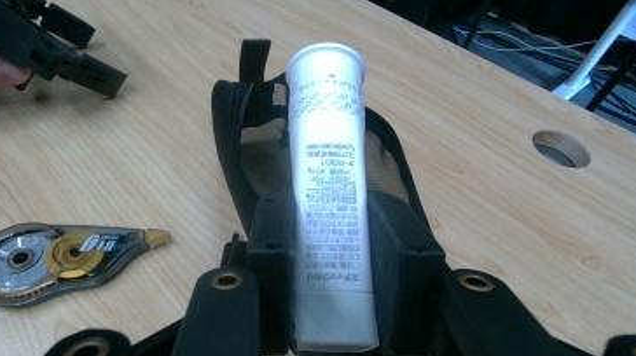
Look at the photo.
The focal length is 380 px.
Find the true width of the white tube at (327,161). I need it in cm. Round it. The white tube at (327,161): about 2 centimeters.
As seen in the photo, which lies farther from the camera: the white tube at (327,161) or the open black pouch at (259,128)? That's the open black pouch.
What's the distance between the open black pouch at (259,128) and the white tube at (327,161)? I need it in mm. ~188 millimeters
